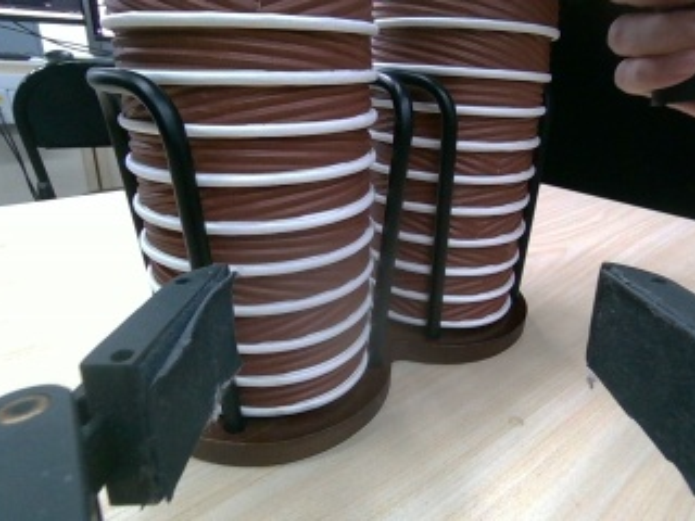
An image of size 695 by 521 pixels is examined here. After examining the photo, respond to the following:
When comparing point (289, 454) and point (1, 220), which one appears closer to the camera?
point (289, 454)

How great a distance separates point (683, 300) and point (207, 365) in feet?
0.28

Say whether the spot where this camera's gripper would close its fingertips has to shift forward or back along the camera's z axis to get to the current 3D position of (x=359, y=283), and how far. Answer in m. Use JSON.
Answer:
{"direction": "forward", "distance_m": 0.062}

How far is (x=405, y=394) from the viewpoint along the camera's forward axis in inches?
8.11

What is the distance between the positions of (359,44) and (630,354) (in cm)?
11.4

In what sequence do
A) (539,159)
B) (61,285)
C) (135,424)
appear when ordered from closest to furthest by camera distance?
(135,424)
(539,159)
(61,285)

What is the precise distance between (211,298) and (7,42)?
2008mm

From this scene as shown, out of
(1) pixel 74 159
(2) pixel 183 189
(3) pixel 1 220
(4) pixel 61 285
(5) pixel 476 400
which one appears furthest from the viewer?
(1) pixel 74 159

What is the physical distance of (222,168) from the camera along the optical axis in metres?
0.14

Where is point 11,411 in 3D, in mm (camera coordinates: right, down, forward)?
(-45, 20, 65)

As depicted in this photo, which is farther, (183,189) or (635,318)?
(183,189)

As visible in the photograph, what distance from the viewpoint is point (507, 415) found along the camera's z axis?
0.19 m

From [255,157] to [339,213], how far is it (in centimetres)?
3.3

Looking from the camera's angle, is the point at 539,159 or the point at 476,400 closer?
the point at 476,400

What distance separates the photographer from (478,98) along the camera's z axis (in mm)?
190

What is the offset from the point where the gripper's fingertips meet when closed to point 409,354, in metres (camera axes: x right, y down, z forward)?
(0.016, 0.038, 0.115)

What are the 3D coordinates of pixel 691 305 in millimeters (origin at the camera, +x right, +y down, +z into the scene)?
(59, 8, 77)

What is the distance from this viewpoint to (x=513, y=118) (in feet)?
0.65

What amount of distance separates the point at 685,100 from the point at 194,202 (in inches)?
8.68

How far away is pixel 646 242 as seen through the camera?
1.276 ft

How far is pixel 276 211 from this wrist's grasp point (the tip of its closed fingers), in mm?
52

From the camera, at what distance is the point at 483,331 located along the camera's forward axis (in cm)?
23.3

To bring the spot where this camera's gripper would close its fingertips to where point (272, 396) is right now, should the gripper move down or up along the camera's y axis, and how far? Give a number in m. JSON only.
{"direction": "down", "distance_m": 0.041}

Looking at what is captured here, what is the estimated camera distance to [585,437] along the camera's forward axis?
0.600 ft

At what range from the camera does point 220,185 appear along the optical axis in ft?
0.45

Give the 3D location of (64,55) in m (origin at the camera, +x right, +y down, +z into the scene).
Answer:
(-0.875, -0.635, 1.482)

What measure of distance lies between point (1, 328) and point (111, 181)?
1378 millimetres
